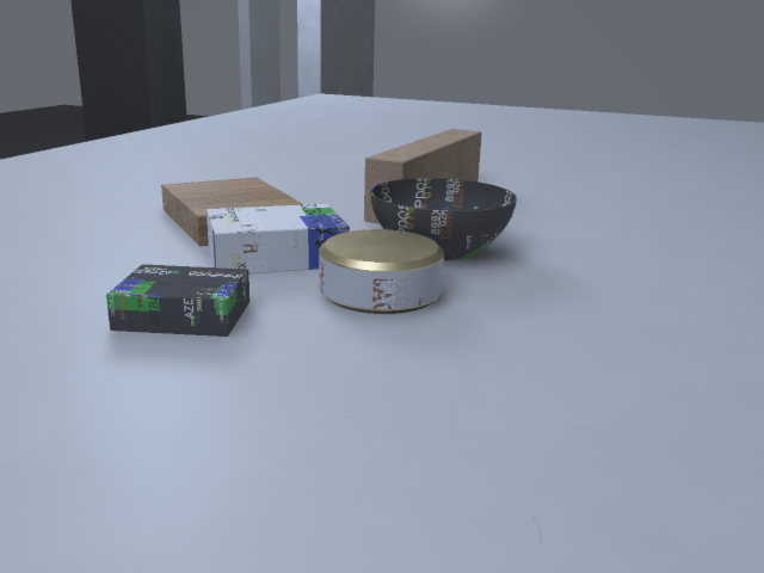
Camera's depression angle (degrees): 20°
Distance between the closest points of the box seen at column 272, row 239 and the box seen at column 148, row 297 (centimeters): 4.8 centimetres
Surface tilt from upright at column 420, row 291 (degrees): 0°
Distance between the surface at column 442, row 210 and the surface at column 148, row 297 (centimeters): 22.1 centimetres
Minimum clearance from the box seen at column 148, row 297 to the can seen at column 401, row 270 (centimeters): 4.8 centimetres
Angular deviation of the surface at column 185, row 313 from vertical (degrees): 0°
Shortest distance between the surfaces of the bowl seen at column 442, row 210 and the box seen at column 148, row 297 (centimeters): 13.1 centimetres
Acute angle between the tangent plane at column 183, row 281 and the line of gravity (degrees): 90°
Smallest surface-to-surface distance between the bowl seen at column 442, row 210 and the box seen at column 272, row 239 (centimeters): 2.8 centimetres
